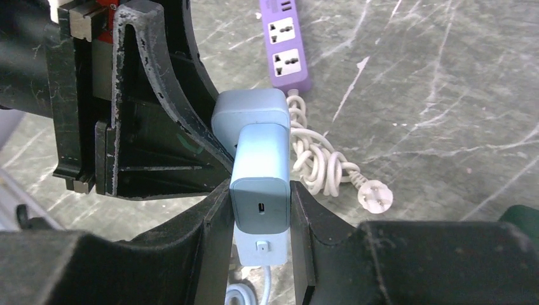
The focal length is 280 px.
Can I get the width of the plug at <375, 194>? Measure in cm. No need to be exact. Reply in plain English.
Something like 4 cm.
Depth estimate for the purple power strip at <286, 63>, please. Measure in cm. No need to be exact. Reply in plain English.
Roughly 36 cm from the viewpoint.
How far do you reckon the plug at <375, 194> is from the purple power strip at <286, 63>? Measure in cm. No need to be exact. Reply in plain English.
Somewhere around 19 cm.
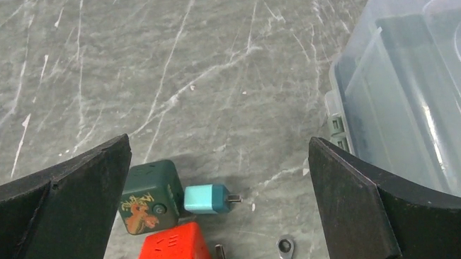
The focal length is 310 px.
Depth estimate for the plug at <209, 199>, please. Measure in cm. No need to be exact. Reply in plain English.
Roughly 33 cm from the viewpoint.
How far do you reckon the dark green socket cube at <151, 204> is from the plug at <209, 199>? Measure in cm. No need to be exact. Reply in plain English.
Somewhere around 6 cm.
